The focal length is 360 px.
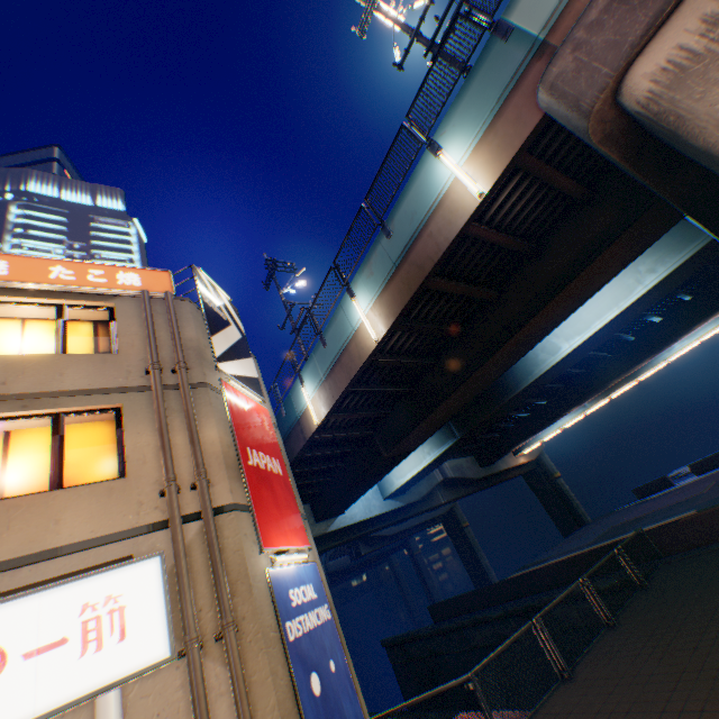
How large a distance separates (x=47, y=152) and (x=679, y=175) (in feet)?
298

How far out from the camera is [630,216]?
884 centimetres

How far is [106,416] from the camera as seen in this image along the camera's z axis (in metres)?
7.61

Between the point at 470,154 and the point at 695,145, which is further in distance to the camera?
the point at 470,154

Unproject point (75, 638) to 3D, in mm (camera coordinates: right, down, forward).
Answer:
(-3902, 3840, 4945)

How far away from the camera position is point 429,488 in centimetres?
2784

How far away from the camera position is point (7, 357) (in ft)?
23.1

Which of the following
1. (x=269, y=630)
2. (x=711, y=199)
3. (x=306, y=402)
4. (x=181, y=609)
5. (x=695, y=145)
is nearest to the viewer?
(x=695, y=145)

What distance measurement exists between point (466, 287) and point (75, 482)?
34.2 ft

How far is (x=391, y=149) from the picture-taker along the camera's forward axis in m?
10.5

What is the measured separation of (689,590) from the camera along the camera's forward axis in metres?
9.21

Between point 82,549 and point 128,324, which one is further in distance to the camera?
point 128,324

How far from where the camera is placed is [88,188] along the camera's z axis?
53.0m

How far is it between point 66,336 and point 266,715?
8214 millimetres

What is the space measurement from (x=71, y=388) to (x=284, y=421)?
1045 centimetres

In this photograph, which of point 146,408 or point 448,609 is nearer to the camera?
point 146,408

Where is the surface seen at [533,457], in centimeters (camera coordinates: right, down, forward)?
(1756, 995, 3638)

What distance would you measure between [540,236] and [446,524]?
45598 millimetres

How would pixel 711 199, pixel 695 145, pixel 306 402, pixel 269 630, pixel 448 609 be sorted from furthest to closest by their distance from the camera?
pixel 448 609 → pixel 306 402 → pixel 711 199 → pixel 269 630 → pixel 695 145

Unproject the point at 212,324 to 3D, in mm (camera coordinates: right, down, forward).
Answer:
(-4394, -1061, 10773)

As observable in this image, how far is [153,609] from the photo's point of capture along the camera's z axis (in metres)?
5.50

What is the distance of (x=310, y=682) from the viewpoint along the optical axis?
659cm

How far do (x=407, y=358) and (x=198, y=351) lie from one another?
7.14 m
